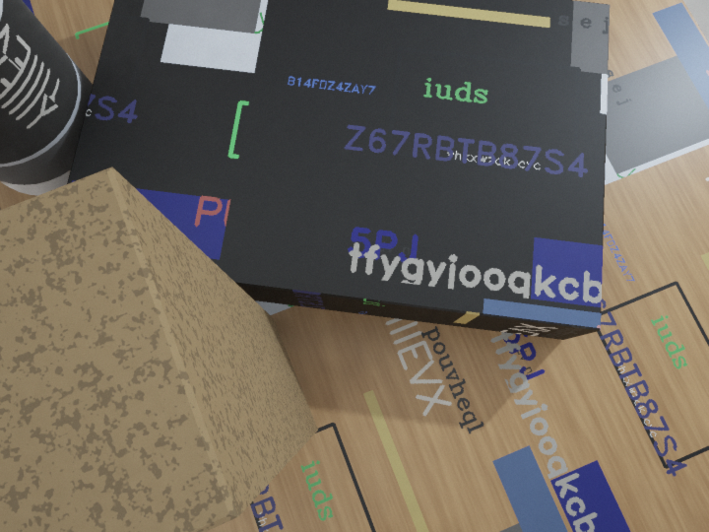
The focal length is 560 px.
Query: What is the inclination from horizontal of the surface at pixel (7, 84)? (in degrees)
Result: 90 degrees
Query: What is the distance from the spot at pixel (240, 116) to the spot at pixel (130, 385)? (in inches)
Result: 7 inches
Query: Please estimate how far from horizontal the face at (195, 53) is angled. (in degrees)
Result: 0 degrees
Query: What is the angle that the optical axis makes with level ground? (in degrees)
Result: 77 degrees
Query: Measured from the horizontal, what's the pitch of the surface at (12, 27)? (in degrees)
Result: 90 degrees
